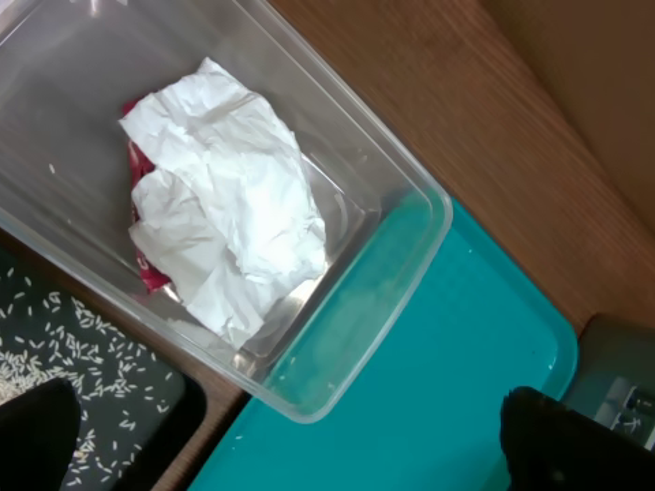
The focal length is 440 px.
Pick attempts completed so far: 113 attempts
<question>Tell me which of the surface at (179, 23) and the surface at (494, 220) sits nearer to the lens.</question>
<answer>surface at (179, 23)</answer>
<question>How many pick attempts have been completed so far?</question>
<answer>113 attempts</answer>
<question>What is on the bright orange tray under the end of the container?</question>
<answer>The tray is teal, not orange; the clear container overlaps it.</answer>
<question>What's the distance to the surface at (12, 135) from the camera position (mm)?</question>
<answer>283</answer>
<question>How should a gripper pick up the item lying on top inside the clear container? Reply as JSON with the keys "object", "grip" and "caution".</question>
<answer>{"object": "crumpled white paper", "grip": "pinch a raised fold gently from above", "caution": "it may tear or drag up the item beneath it"}</answer>
<question>I'm wondering how far the small red sauce packet at (137, 152) is from the surface at (179, 23). Measure in mm.</question>
<answer>115</answer>
<question>what is distance of the small red sauce packet at (137, 152) to the camera
Measure in mm.</question>
<answer>282</answer>
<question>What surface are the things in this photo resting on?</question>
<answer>They are on a brown wooden-looking surface.</answer>
